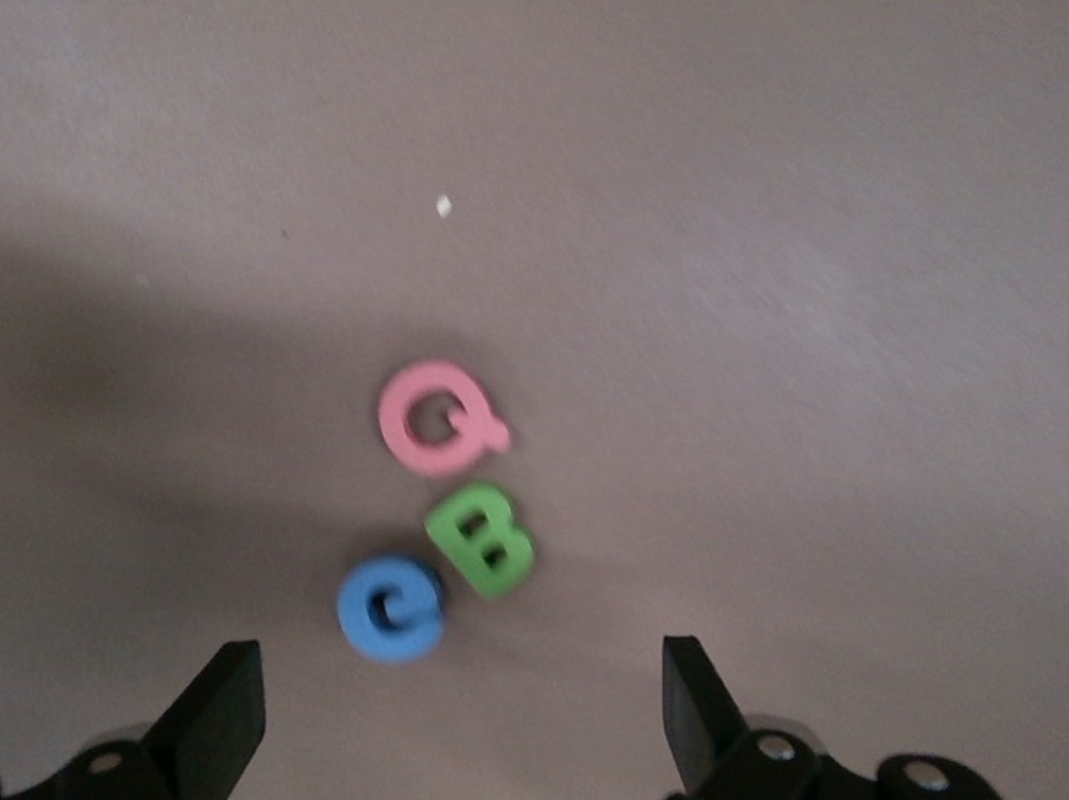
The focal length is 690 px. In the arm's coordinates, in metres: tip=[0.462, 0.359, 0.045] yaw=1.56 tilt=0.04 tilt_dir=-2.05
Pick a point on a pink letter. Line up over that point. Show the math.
Pink letter: at (481, 433)
Spot straight below the gripper: (475, 587)
Gap right in the picture ≈ 0.003 m
Gap up in the picture ≈ 0.046 m
Picture right, in the arm's axes = (cos(yaw), sin(yaw)) = (cos(1.56), sin(1.56)) = (0.011, 1.000)
Picture up, in the arm's axes = (-sin(yaw), cos(yaw)) = (-1.000, 0.011)
Move = gap right × picture right + gap up × picture up = 0.003 × (0.011, 1.000) + 0.046 × (-1.000, 0.011) = (-0.046, 0.004) m
Goal = tip + move = (0.462, 0.359) + (-0.046, 0.004) = (0.416, 0.363) m
Length of the move = √((-0.046)² + 0.004²) = 0.046 m
Already lined up (within 0.02 m)? 0.046 ≥ 0.02, so no
